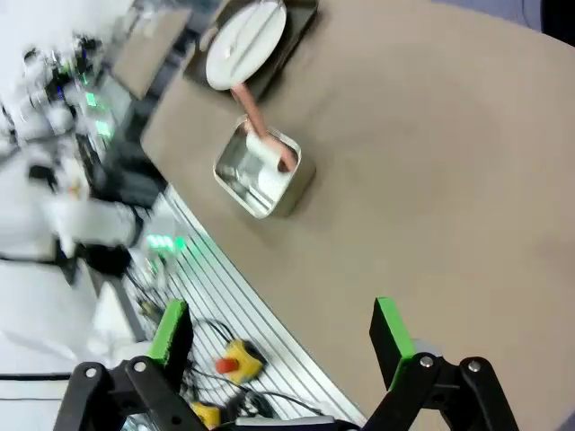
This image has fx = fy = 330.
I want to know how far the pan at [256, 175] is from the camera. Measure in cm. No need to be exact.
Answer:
59 cm
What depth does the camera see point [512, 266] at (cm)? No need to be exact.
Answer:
31 cm
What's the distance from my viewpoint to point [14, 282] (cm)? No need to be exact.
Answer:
235 cm
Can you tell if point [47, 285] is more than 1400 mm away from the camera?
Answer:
yes
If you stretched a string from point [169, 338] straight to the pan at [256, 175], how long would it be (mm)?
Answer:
498 mm
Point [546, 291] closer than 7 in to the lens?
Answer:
no
